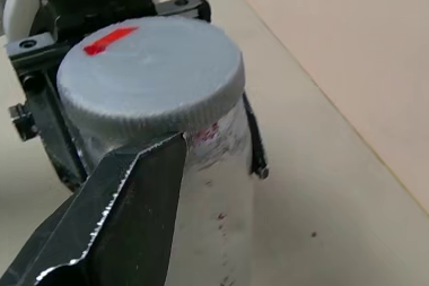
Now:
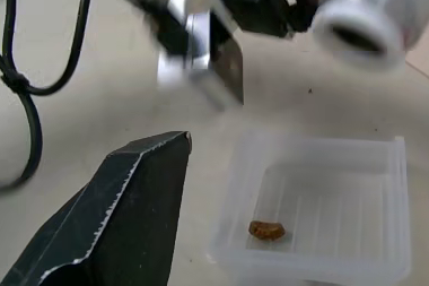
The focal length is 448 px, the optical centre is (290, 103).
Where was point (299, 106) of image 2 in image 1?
[307, 260]
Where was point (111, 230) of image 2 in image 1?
on the gripper
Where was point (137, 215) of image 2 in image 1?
on the gripper
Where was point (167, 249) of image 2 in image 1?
on the gripper
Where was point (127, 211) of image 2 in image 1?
on the gripper
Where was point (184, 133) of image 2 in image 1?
on the gripper
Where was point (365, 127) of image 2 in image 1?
out of view
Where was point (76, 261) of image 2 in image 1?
on the gripper
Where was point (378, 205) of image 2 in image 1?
out of view
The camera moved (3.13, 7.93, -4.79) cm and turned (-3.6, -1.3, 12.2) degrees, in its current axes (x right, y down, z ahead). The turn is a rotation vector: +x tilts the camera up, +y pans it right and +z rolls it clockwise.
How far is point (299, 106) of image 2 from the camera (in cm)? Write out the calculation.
Same point in image 1: (307, 260)
Lens distortion: small
Corrected for the turn = (307, 260) rotated by (3.6, 1.3, -12.2) degrees = (346, 221)
Shift in y = 221 - 106 = 115 px
Pixels from centre = 221 - 103 = 118 px
Depth = (focal length * move down - pixels from centre * move ahead) / shift = (448 * 7.93 - 118 * (-4.79)) / 115 = (3552.64 - (-565.22)) / 115 = 4117.86 / 115 = 35.8 cm
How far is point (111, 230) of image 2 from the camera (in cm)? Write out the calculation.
Same point in image 1: it moves with the camera, so can't triangulate
Depth ~ 6.3 cm
